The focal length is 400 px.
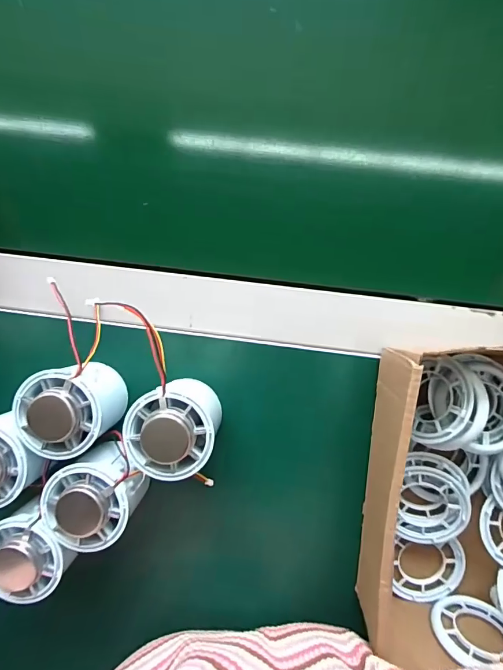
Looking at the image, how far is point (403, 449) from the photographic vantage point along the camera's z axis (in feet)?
0.699

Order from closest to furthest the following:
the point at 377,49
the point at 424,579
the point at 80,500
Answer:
1. the point at 80,500
2. the point at 424,579
3. the point at 377,49

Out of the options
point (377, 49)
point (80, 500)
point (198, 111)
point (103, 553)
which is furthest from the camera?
point (198, 111)

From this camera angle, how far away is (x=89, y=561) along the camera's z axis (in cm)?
35.6

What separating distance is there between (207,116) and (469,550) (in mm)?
1029

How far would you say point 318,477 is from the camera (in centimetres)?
31.7

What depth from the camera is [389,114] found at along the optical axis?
693mm

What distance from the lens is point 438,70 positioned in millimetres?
621

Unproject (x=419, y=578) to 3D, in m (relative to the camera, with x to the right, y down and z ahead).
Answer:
(0.120, 0.174, 0.286)

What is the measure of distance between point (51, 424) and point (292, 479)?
0.184 meters

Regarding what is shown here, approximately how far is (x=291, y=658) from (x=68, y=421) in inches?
7.76

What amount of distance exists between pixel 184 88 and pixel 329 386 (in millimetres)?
885

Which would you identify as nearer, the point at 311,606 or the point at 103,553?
the point at 311,606

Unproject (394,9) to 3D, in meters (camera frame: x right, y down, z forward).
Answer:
(0.211, -0.481, 0.590)

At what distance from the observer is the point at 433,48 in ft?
1.988

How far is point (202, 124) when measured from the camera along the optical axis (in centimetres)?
100.5

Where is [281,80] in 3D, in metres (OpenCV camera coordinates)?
(0.068, -0.571, 0.895)

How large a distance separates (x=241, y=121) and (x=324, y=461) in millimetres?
950

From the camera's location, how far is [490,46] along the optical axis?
1.883ft

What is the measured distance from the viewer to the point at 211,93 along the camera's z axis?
0.955 meters

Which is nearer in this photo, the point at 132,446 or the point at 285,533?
the point at 132,446

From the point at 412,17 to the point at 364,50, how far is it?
7.8 centimetres

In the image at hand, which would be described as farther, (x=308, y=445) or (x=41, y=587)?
(x=308, y=445)
